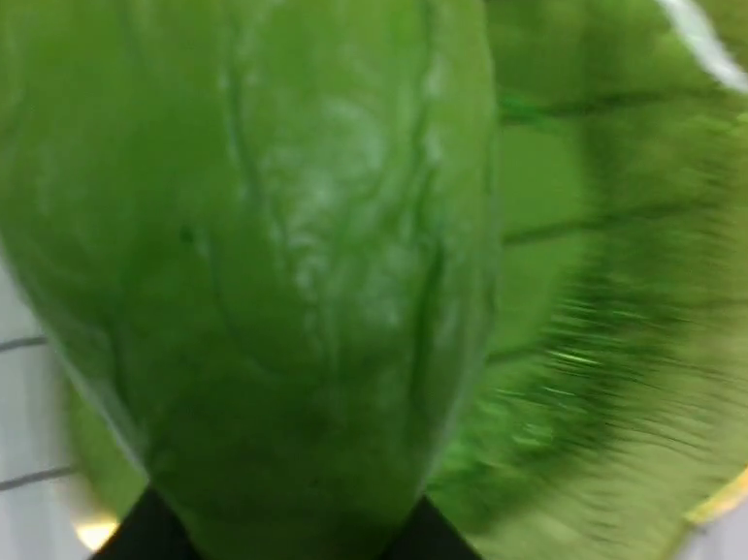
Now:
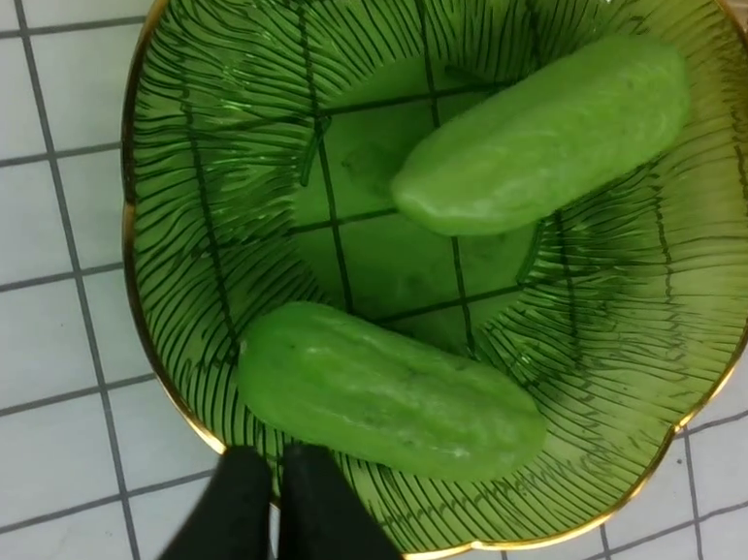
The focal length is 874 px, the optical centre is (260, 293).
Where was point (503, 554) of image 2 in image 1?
out of view
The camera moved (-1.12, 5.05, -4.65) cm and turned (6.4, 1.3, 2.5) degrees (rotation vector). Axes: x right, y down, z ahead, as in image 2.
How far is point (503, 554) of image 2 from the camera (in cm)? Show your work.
Match in image 1: out of view, so can't triangulate
Depth: about 35.4 cm
